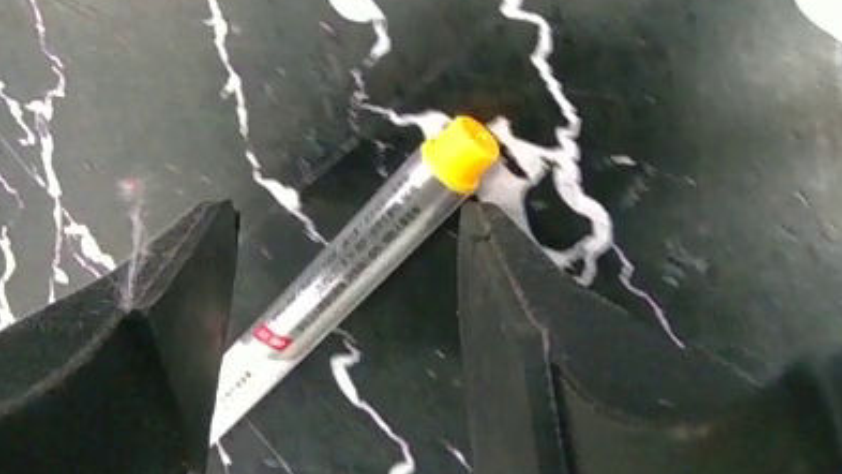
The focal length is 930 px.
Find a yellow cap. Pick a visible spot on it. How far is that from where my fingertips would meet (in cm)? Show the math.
Where the fingertips would meet: pixel (339, 225), depth ≈ 14.9 cm
Yellow cap: pixel (459, 149), depth ≈ 14.4 cm
Forward = object depth − fingertip depth = 14.4 − 14.9 = -0.5 cm
Right of the fingertips ≈ 1.9 cm
Down from the fingertips ≈ -1.2 cm
Distance = √(forward² + right² + down²) = √((-0.5)² + 1.9² + (-1.2)²) = 2.3 cm
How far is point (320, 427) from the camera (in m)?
0.175
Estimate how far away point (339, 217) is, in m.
0.160
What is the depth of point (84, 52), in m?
0.166
